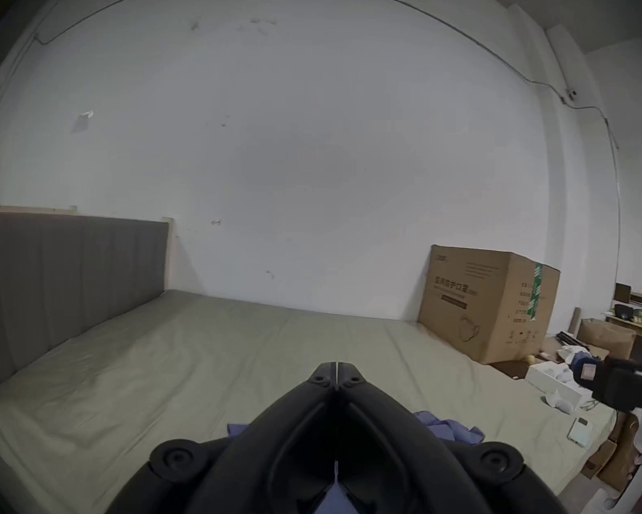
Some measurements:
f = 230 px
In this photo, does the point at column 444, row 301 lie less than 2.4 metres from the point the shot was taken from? yes
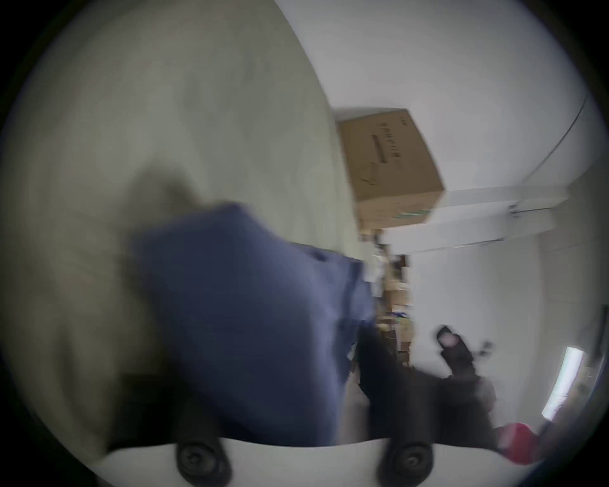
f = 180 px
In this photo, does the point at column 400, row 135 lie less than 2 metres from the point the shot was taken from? yes
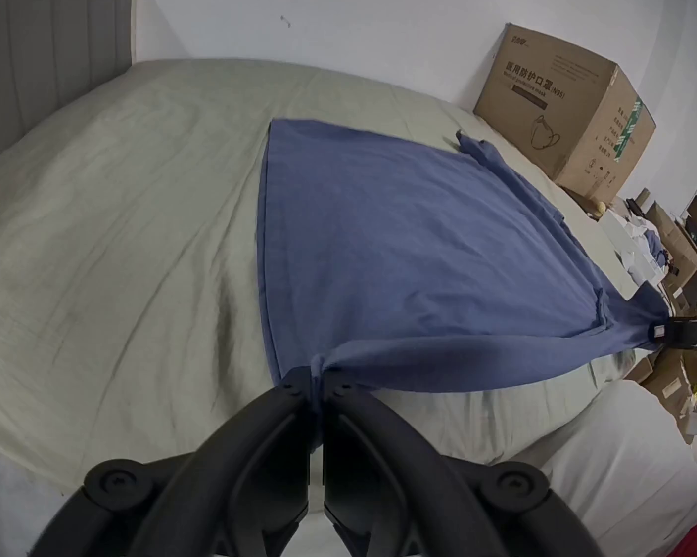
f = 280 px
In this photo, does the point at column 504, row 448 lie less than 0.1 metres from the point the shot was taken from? no
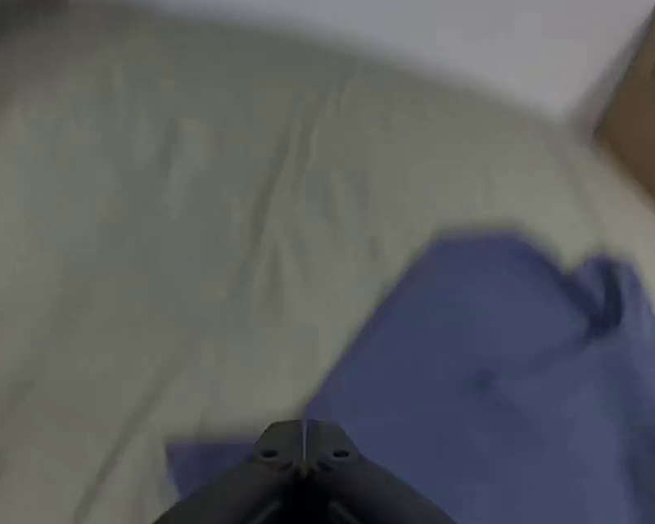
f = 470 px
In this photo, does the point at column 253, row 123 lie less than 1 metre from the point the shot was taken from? yes
